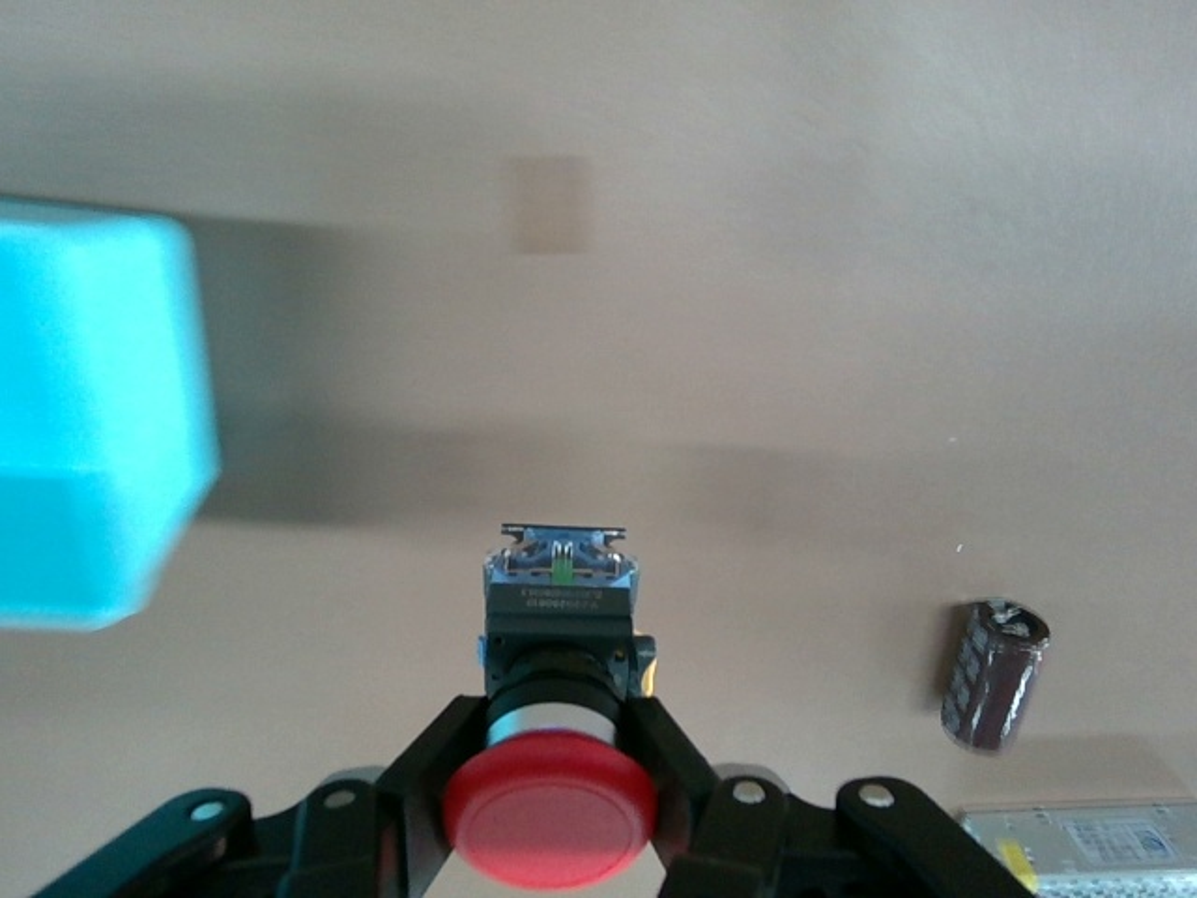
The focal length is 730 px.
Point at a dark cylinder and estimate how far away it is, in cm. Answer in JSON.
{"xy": [990, 676], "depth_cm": 29.7}
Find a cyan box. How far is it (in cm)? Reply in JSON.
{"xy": [86, 423], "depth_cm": 17.9}
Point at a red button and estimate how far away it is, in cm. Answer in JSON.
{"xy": [550, 807], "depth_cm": 12.4}
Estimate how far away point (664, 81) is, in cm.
21.7
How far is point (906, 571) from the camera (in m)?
0.299
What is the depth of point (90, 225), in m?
0.190
